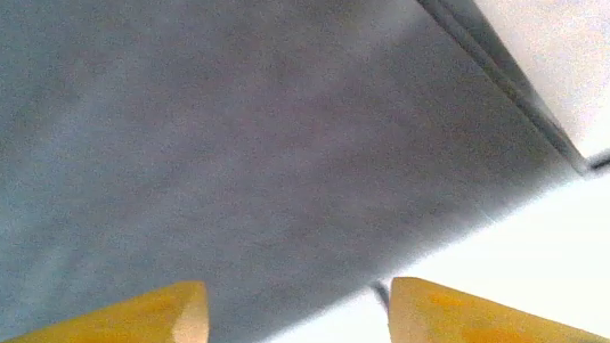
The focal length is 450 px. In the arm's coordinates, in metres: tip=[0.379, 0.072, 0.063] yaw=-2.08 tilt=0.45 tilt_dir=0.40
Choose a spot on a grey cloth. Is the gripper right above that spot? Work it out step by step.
Grey cloth: pixel (186, 81)
Where the gripper would land: (356, 216)
Offset right in the image ~ -0.057 m
Offset up in the image ~ 0.041 m
Image right, in the arm's axes = (cos(yaw), sin(yaw)) = (cos(-2.08), sin(-2.08)) = (-0.487, -0.873)
Image up, in the arm's axes = (-sin(yaw), cos(yaw)) = (0.873, -0.487)
Move = offset right * image right + offset up * image up = -0.057 * (-0.487, -0.873) + 0.041 * (0.873, -0.487) = (0.064, 0.030) m
Goal = tip + move = (0.379, 0.072) + (0.064, 0.030) = (0.443, 0.102) m
Length of the move = sqrt(0.064**2 + 0.030**2) = 0.071 m
Lined up (within 0.02 m)? 0.071 >= 0.02, so no
